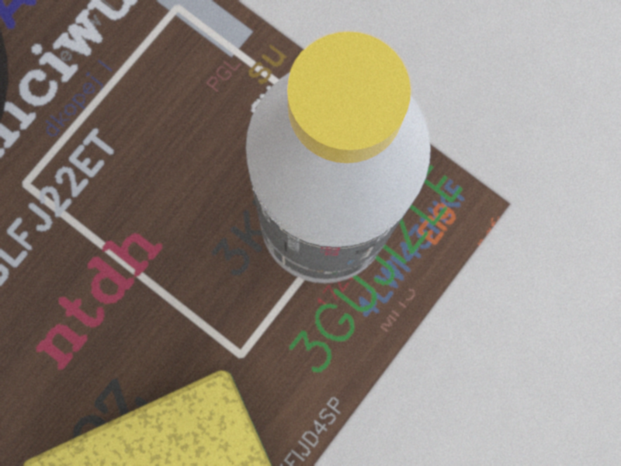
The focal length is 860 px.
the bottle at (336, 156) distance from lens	214 mm
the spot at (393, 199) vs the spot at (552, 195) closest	the spot at (393, 199)
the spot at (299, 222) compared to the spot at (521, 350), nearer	the spot at (299, 222)
